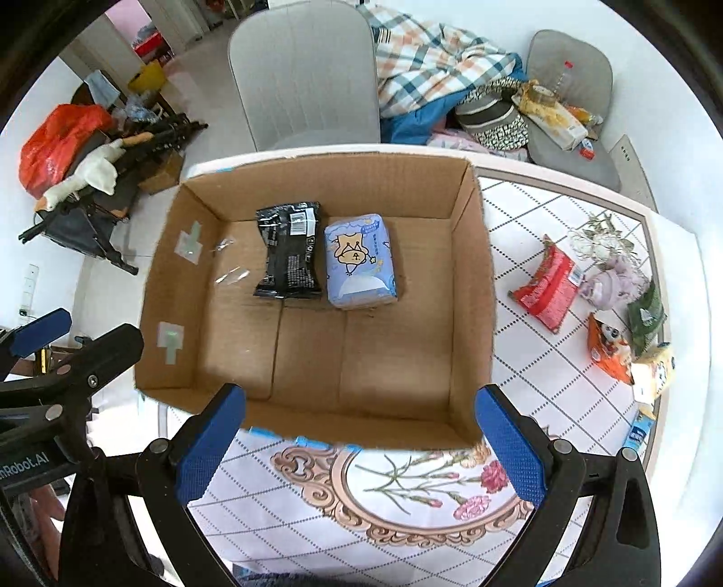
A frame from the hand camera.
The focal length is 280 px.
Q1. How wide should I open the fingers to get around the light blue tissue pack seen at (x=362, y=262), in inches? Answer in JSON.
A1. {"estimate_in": 2.8}

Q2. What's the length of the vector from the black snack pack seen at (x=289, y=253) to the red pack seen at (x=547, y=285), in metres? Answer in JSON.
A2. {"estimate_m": 0.300}

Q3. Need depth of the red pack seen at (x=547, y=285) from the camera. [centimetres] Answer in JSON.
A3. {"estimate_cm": 26.6}

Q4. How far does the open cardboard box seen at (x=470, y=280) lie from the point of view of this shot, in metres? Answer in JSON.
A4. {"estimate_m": 0.237}

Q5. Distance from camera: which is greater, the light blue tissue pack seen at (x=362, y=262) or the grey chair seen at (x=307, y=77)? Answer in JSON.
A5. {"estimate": "grey chair"}

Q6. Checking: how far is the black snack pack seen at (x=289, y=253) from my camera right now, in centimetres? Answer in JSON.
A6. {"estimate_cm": 30.8}

